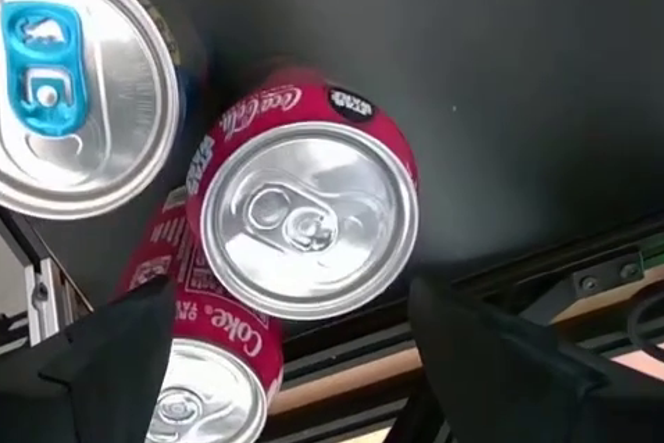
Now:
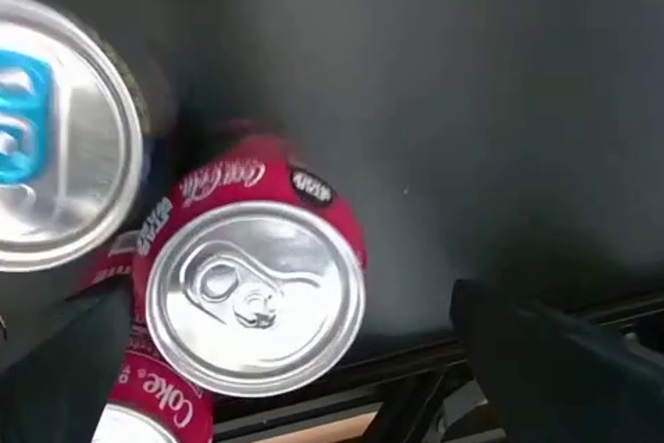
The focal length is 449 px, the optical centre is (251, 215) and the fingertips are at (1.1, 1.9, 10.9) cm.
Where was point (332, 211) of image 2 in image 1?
[375, 125]
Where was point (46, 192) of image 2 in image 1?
[93, 139]
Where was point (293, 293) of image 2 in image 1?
[345, 212]
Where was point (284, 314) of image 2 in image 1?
[338, 234]
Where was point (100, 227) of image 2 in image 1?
[149, 166]
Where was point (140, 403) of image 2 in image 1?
[211, 336]
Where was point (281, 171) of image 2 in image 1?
[318, 92]
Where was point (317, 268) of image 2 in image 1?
[366, 184]
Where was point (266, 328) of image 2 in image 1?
[321, 250]
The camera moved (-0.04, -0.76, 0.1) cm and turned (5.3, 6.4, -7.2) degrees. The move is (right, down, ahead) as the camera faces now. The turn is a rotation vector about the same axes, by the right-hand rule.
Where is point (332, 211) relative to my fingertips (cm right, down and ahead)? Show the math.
In image 1: (375, 125)
Lens distortion: small
Corrected for the turn = (375, 125) rotated by (-5.3, -6.4, 7.2) degrees = (329, 182)
Disparity in y = 182 - 211 = -29 px
Pixels from centre = 182 - 215 = -33 px
Depth = (focal length × move down - pixels from centre × move ahead) / disparity = (449 × (-0.76) - (-33) × 0.1) / (-29) = (-341.24 - (-3.3)) / (-29) = -337.94 / (-29) = 11.7 cm
Right of the camera = (x - centre x) × depth / focal length = (332 - 251) × 11.7 / 449 = 2.1 cm
Down from the camera = (y - centre y) × depth / focal length = (211 - 215) × 11.7 / 449 = -0.1 cm
Offset = (right, down, depth) - fingertips = (2.1, -0.1, 11.7) - (1.1, 1.9, 10.9) = (1.0, -2.0, 0.8) cm
If I closed now, would that point be between the fingertips? maybe
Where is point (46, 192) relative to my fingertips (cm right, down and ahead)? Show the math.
In image 1: (93, 139)
Lens distortion: small
Corrected for the turn = (93, 139) rotated by (-5.3, -6.4, 7.2) degrees = (46, 156)
Disparity in y = 156 - 192 = -36 px
Pixels from centre = 156 - 215 = -59 px
Depth = (focal length × move down - pixels from centre × move ahead) / disparity = (449 × (-0.76) - (-59) × 0.1) / (-36) = (-341.24 - (-5.9)) / (-36) = -335.34 / (-36) = 9.3 cm
Right of the camera = (x - centre x) × depth / focal length = (46 - 251) × 9.3 / 449 = -4.2 cm
Down from the camera = (y - centre y) × depth / focal length = (192 - 215) × 9.3 / 449 = -0.5 cm
Offset = (right, down, depth) - fingertips = (-4.2, -0.5, 9.3) - (1.1, 1.9, 10.9) = (-5.3, -2.4, -1.6) cm
If I closed now, would that point be between the fingertips? no
